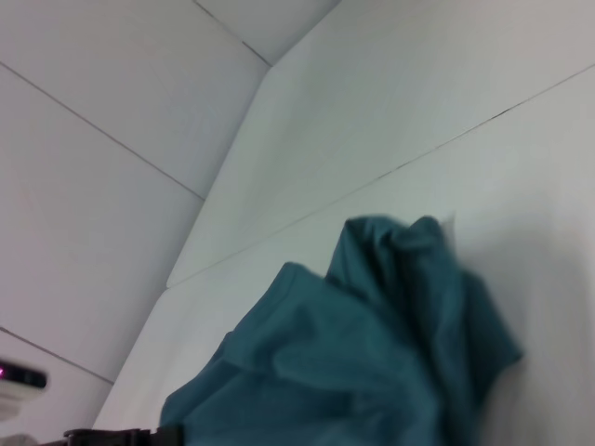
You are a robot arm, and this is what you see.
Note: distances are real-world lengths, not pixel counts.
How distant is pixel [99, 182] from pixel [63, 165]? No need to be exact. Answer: Roughly 6 centimetres
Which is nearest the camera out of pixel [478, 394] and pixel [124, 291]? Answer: Pixel [478, 394]
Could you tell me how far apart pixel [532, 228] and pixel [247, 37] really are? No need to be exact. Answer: Roughly 99 centimetres
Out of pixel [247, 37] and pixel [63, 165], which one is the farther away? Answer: Pixel [247, 37]
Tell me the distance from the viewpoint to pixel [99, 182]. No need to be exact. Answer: Roughly 101 centimetres
